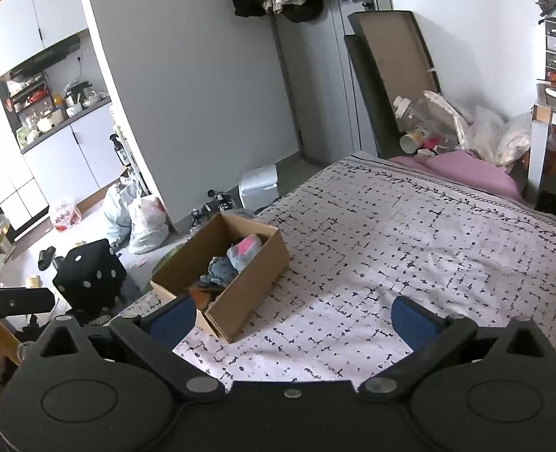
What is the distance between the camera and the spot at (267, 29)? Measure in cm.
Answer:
approx. 146.0 cm
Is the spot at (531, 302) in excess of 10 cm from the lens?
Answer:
yes
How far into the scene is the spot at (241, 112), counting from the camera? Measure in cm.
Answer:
approx. 159.5 cm
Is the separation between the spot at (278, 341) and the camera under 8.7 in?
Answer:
no
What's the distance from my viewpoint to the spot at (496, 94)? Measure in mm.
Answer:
approx. 796 mm
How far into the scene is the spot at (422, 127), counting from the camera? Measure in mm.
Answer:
approx. 853 mm
